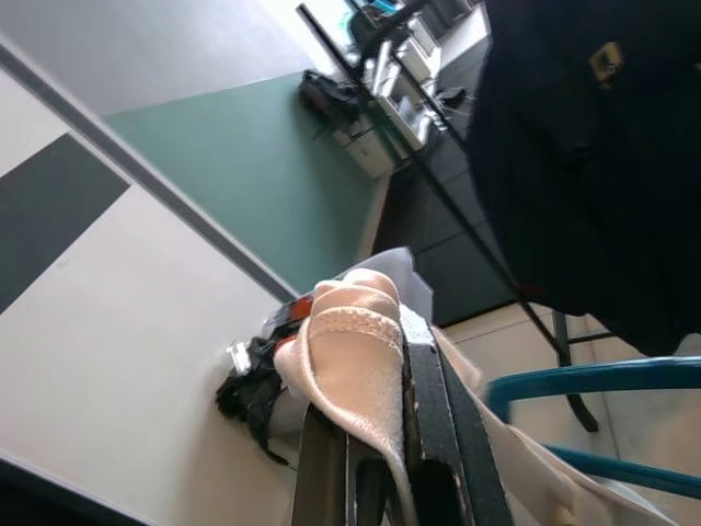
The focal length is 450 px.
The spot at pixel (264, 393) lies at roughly 1.138 m from the camera.
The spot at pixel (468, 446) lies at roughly 0.067 m from the camera.
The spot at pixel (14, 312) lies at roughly 0.954 m from the camera.
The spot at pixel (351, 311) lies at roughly 0.082 m from the camera.
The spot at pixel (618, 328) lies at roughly 0.653 m from the camera.
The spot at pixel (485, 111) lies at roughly 0.536 m from the camera.
